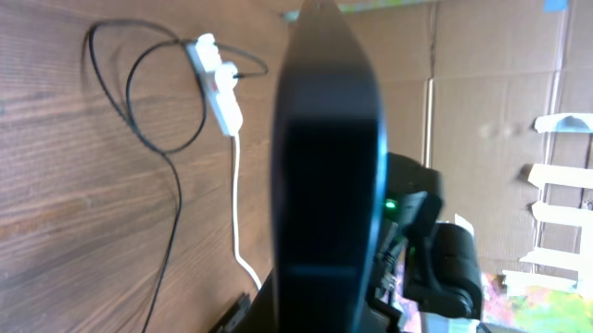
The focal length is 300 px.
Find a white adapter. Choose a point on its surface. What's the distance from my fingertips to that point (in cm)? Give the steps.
Where the fingertips would meet: pixel (294, 273), depth ~ 9.5 cm
White adapter: pixel (217, 72), depth ~ 55.8 cm
Ahead = object depth - fingertip depth = 55.8 - 9.5 = 46.3 cm
Right of the fingertips ~ -14.8 cm
Down from the fingertips ~ -20.9 cm
Total distance = sqrt(ahead**2 + right**2 + down**2) = sqrt(46.3**2 + (-14.8)**2 + (-20.9)**2) = 52.9 cm
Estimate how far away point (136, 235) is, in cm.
46.0
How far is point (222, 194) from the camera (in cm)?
66.9
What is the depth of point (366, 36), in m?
0.930
